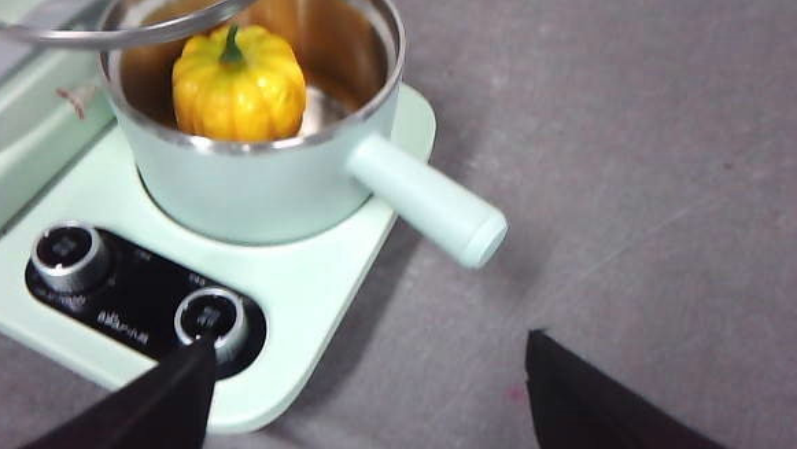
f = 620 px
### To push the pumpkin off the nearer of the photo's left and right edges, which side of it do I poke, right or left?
right

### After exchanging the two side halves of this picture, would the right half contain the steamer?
yes

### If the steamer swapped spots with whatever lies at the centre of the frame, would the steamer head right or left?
right

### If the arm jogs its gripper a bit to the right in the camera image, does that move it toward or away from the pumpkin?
away from

